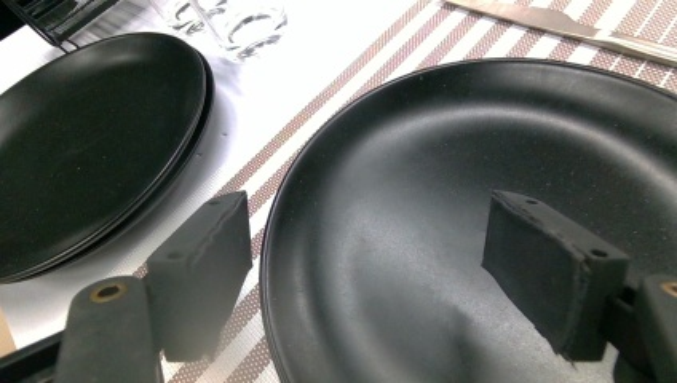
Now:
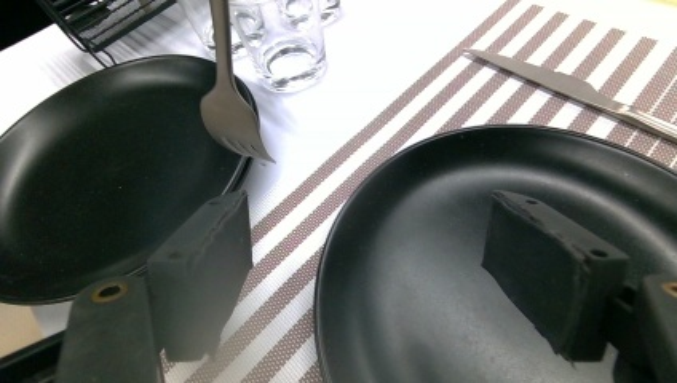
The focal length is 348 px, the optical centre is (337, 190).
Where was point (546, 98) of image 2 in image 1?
[521, 33]
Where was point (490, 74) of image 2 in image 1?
[461, 17]
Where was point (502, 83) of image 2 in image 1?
[473, 24]
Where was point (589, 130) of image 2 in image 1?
[567, 61]
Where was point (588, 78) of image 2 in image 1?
[565, 9]
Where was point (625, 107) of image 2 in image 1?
[605, 32]
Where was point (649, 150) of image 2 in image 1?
[633, 75]
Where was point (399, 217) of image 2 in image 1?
[358, 169]
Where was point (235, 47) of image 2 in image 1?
[197, 23]
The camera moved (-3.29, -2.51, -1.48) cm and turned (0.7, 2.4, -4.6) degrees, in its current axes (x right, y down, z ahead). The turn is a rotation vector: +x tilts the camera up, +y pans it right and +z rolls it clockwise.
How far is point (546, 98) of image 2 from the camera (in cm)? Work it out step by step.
Same point in image 1: (521, 33)
Lens distortion: small
With the camera's turn undone = (521, 33) rotated by (-0.7, -2.4, 4.6) degrees = (513, 56)
Shift in y = 56 − 98 = -42 px
Pixels from centre = 56 − 190 = -134 px
Depth = (focal length × move down − pixels from centre × move ahead) ÷ shift = (348 × (-2.51) − (-134) × (-1.48)) ÷ (-42) = (-873.48 − 198.32) ÷ (-42) = -1071.8 ÷ (-42) = 25.5 cm
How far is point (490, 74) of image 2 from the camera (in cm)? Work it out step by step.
Same point in image 1: (461, 17)
Lens distortion: small
With the camera's turn undone = (461, 17) rotated by (-0.7, -2.4, 4.6) degrees = (457, 34)
Shift in y = 34 − 74 = -40 px
Pixels from centre = 34 − 190 = -156 px
Depth = (focal length × move down − pixels from centre × move ahead) ÷ shift = (348 × (-2.51) − (-156) × (-1.48)) ÷ (-40) = (-873.48 − 230.88) ÷ (-40) = -1104.36 ÷ (-40) = 27.6 cm
